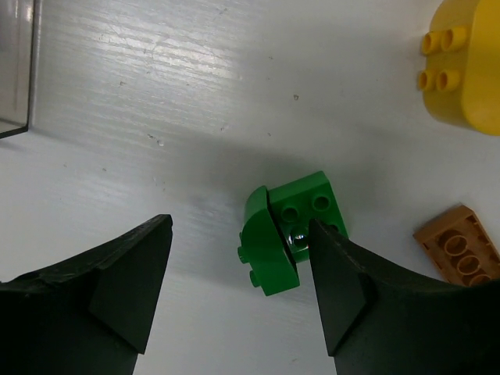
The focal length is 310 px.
1. To move the orange lego at (455, 241) toward the frame edge it is already nearest, should the wrist yaw right or left?
Left
2. Sweeping your eyes left to right across the picture, which one do you see second, the green lego at (278, 214) or the orange lego at (455, 241)?
The orange lego
